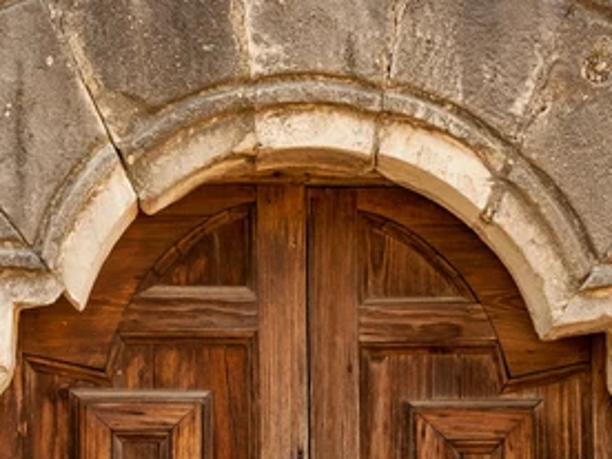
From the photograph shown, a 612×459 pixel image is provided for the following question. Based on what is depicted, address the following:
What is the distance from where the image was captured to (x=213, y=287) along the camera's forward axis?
4.72m

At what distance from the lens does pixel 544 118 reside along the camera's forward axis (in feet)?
14.6

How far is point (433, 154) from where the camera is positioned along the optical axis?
4488mm

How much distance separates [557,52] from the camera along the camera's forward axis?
14.7ft

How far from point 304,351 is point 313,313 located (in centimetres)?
8

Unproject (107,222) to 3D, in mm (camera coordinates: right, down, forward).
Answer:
(-377, -13, 4439)

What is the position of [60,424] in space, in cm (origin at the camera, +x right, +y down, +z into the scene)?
(-49, 39, 466)

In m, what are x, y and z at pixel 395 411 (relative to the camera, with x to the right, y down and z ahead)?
(0.18, 0.37, 4.72)

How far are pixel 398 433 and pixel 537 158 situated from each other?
25.9 inches

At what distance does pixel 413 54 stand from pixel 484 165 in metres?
0.25

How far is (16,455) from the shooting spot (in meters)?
4.61

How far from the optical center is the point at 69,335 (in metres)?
4.65

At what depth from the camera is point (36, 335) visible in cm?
464

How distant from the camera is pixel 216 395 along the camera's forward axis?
470 cm

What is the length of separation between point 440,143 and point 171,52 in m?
0.54

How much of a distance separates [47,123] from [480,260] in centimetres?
94

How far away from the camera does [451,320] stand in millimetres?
4729

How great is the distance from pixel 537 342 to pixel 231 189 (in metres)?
0.69
